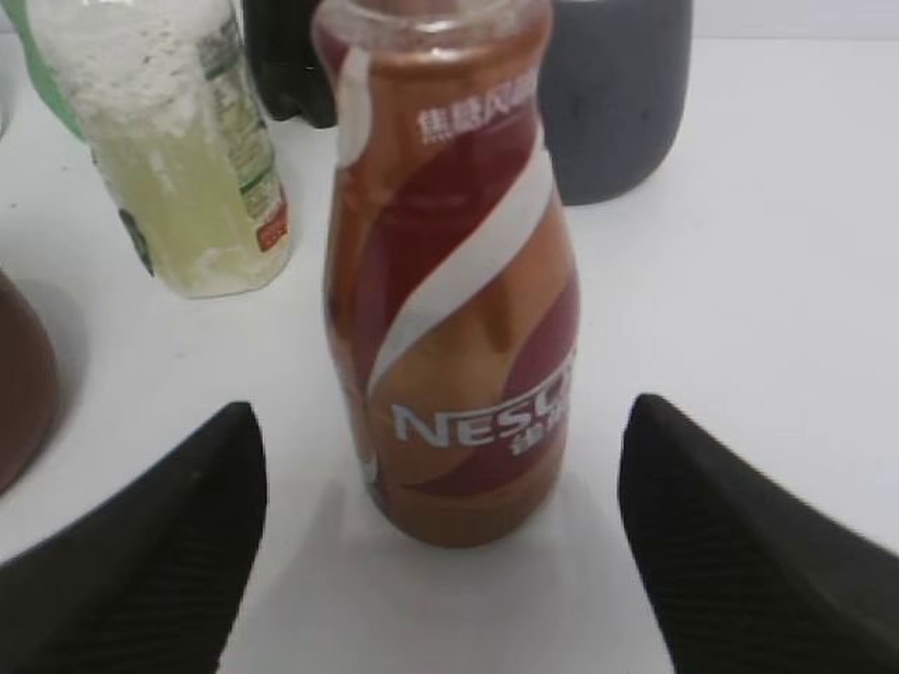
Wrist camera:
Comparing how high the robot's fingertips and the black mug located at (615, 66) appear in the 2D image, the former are lower.
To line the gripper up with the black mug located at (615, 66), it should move 6.0 cm to the right and 5.2 cm up.
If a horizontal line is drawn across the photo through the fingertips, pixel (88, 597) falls below it.
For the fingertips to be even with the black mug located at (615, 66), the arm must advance 14.4 cm.
